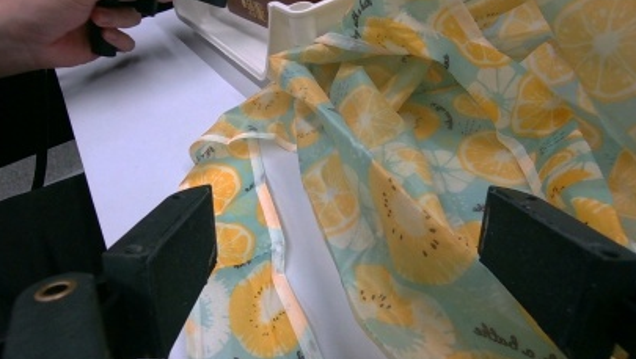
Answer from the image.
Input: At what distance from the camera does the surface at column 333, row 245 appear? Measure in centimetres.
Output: 15.6 cm.
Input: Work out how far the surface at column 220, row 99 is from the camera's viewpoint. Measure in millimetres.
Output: 314 mm.
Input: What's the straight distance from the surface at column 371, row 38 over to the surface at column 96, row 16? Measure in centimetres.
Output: 26.9 cm.
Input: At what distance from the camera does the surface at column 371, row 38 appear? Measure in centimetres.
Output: 20.9 cm.
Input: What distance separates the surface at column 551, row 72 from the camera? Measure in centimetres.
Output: 19.9 cm.
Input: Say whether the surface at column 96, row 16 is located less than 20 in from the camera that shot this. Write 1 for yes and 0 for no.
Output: 1
